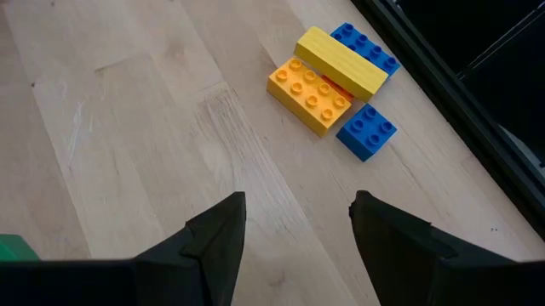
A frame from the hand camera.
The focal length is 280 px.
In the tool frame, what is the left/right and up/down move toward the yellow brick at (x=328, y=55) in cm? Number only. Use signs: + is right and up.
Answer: (3.2, 5.3)
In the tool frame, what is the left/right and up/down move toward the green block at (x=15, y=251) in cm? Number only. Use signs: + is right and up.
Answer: (-16.5, -5.6)
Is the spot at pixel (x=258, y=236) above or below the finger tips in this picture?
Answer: below
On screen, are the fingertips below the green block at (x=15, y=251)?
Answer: no
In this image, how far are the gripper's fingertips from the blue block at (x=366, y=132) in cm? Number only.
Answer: 12.7
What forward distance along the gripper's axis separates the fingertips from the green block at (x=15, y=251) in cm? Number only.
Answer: 3.8
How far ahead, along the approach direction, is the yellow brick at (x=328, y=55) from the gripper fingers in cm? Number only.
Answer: 13.0
